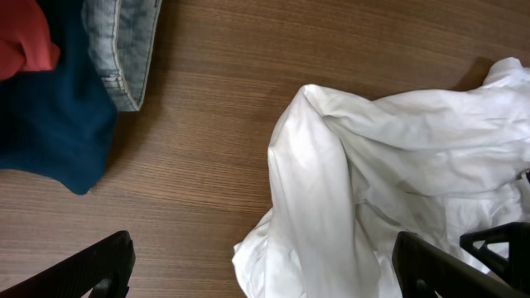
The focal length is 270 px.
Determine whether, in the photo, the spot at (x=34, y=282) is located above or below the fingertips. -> The spot at (x=34, y=282) appears below the fingertips in the photo.
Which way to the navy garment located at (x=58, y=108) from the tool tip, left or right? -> Left for the navy garment located at (x=58, y=108).
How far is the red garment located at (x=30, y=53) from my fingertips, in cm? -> The gap is 19.2 cm.
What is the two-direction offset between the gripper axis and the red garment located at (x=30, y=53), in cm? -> Move the gripper 15.0 cm to the left and 5.3 cm up.
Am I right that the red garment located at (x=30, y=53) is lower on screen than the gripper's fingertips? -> No.
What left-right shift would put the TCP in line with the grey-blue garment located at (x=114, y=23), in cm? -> Maybe 11.3 cm to the left.
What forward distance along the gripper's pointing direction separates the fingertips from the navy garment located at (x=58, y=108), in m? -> Still 0.118 m.
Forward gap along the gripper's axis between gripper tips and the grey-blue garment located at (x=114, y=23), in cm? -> Looks like 15.1 cm.
